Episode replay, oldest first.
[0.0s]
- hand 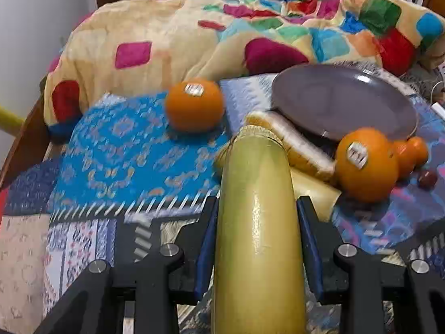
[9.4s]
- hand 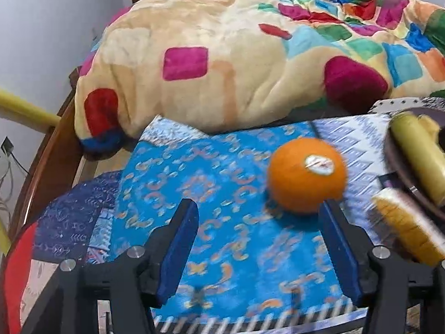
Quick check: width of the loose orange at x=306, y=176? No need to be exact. 6 centimetres
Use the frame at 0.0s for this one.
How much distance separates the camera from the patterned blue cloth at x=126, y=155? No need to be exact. 24 centimetres
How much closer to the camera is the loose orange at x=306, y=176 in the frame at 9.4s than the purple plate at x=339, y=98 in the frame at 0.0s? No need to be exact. 14 centimetres
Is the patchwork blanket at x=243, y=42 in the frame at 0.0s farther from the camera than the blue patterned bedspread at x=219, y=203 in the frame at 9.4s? Yep
